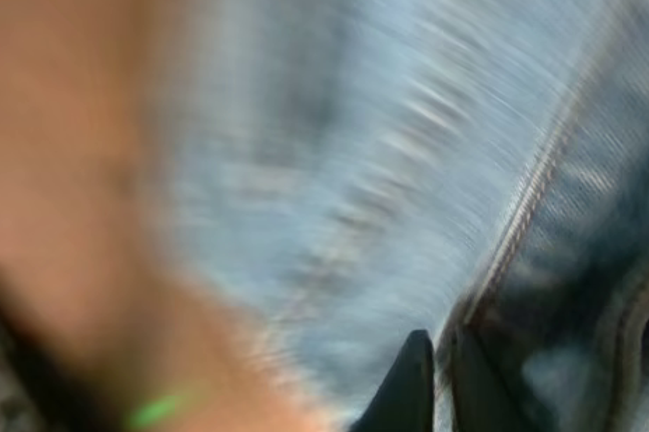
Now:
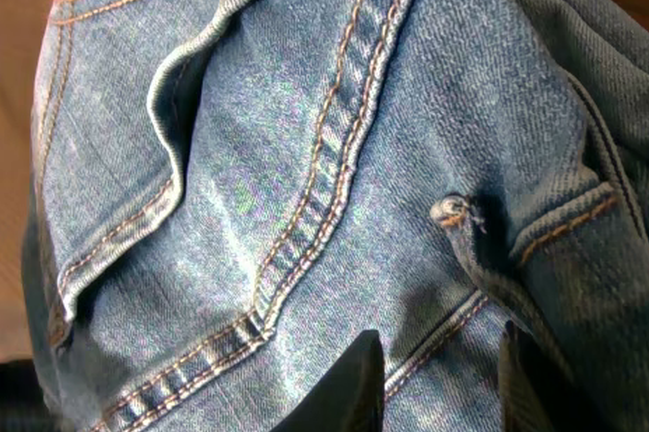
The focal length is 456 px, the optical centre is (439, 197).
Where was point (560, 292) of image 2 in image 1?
moved
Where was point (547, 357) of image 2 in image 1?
on the gripper
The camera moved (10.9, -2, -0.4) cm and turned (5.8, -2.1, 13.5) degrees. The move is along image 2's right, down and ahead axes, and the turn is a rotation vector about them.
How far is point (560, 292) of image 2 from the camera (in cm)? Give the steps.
Same point in image 1: it moved, so can't triangulate
Depth by eye ~ 8.5 cm
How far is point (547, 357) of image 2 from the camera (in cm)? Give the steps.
Same point in image 1: it moves with the camera, so can't triangulate
Depth by eye ~ 8.3 cm
